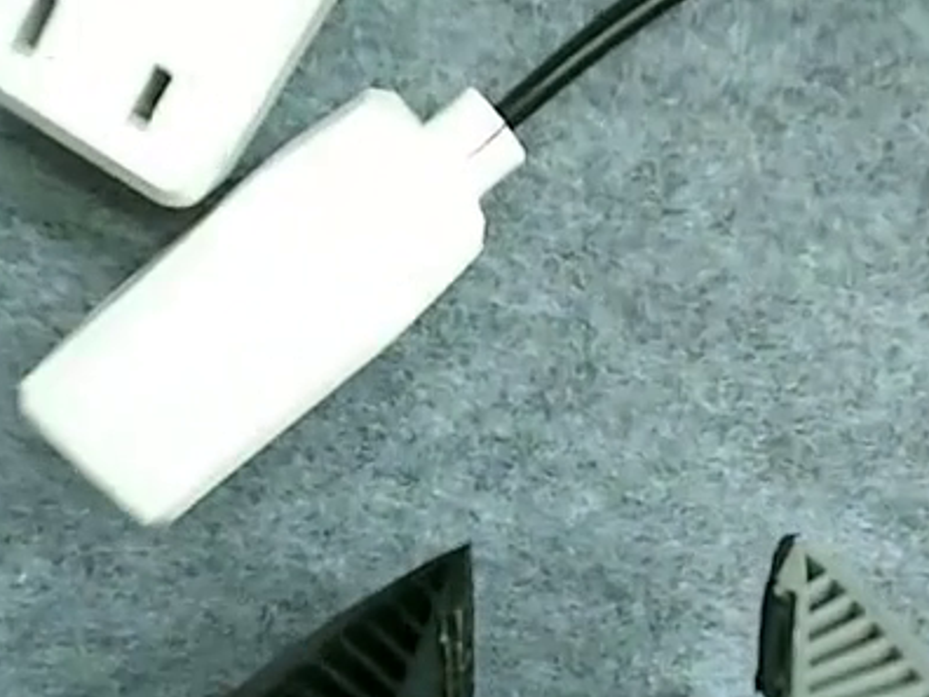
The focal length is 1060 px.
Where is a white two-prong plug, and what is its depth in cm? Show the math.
Location: (331, 245)
Endpoints: (80, 468), (492, 109)
Apparent size = sqrt((492 - 80)^2 + (468 - 109)^2) = 546 px
True size: about 5.5 cm
Depth = focal length * true size / apparent size = 1060 * 5.5 / 546 = 10.7 cm
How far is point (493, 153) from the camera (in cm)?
11.0
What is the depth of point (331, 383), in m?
0.108
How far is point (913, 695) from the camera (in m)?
0.099
